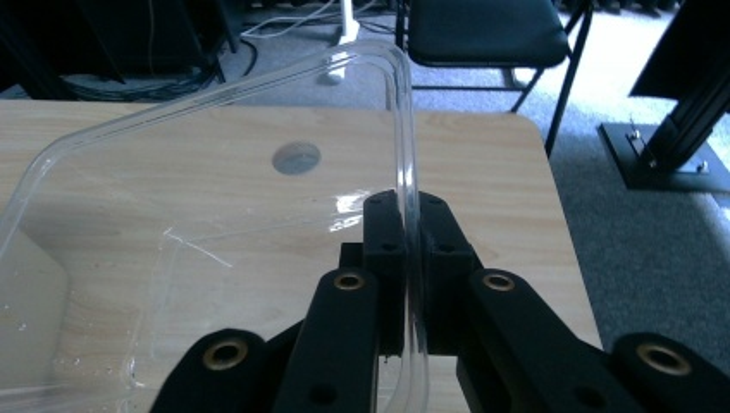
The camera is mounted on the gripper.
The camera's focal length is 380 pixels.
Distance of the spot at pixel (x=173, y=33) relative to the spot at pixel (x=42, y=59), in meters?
0.427 m
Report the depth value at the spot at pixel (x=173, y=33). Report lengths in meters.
1.429 m
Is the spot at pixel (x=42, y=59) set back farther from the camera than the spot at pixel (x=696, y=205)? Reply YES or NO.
YES
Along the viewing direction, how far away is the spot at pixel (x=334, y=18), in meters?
1.947 m
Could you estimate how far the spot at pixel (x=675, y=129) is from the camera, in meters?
1.092 m
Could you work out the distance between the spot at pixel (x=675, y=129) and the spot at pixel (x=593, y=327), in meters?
1.166 m
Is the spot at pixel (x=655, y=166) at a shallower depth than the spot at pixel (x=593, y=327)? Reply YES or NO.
NO
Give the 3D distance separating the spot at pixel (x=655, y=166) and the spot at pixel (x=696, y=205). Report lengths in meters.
0.156 m
